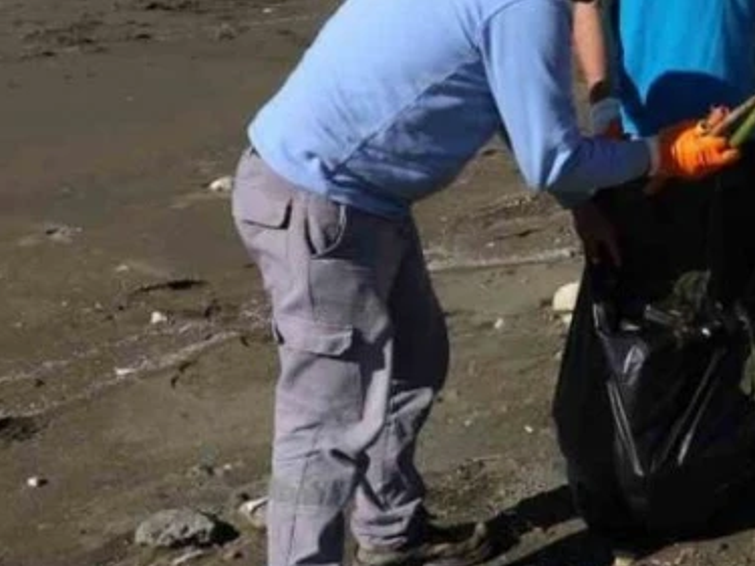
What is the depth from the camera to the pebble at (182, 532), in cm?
404.7
